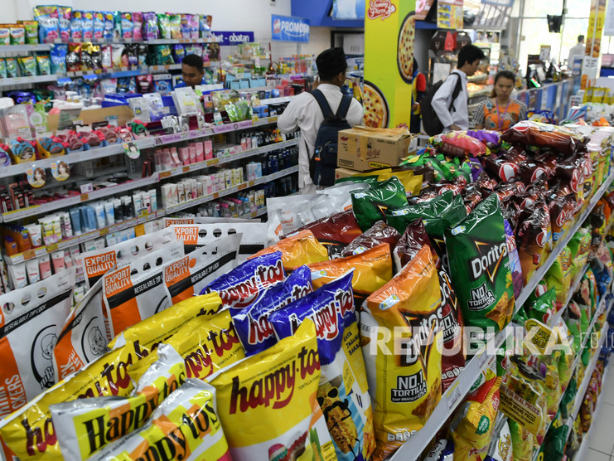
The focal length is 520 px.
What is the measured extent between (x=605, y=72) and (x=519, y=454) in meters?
7.29

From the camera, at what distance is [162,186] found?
4.26m

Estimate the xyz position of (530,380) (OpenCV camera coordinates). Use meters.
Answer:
(0.87, 0.58, 1.99)

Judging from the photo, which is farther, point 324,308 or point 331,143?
point 331,143

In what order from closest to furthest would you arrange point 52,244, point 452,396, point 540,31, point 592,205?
point 452,396
point 592,205
point 52,244
point 540,31

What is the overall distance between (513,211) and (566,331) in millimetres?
1002

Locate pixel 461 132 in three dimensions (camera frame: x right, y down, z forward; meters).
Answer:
(0.78, -0.50, 2.61)

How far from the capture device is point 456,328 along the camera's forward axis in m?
1.23

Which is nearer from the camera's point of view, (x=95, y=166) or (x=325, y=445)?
(x=325, y=445)

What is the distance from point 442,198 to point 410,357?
0.69 m

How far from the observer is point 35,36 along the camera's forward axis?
538 cm

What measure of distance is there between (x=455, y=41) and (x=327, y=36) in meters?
2.73

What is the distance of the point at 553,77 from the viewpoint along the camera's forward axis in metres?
10.9

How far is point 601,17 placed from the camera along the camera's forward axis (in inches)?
266

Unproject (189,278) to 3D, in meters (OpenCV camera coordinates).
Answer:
(-0.26, 0.11, 1.17)

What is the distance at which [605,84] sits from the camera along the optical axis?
6.00 meters

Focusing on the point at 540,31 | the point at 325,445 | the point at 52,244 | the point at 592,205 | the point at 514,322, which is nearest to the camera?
the point at 325,445

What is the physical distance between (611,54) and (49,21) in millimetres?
8807

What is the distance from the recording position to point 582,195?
92.4 inches

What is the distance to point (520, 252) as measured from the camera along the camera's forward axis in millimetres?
1709

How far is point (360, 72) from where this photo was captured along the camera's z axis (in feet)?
31.0

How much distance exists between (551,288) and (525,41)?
15.5m

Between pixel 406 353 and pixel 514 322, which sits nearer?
pixel 406 353
